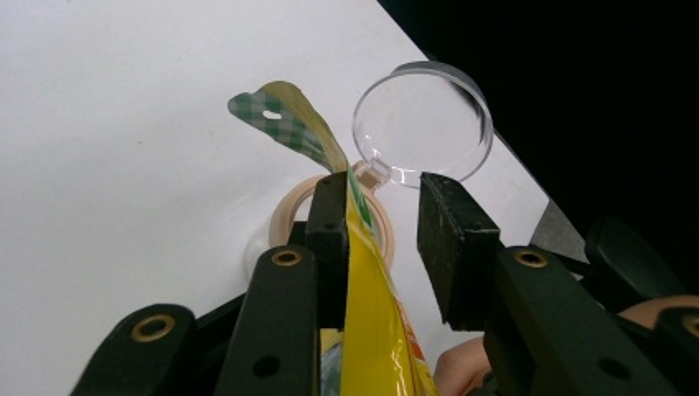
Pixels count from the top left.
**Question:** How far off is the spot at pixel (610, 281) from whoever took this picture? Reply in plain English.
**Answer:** It's about 38.9 centimeters away.

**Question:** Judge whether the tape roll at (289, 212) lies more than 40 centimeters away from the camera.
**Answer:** no

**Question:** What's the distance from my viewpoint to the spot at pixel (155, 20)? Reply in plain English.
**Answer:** 31.6 centimeters from the camera.

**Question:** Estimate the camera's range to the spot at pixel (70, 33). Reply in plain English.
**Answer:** Its depth is about 27.8 centimeters.

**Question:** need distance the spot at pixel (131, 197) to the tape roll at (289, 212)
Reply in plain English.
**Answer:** I get 13.2 centimeters.

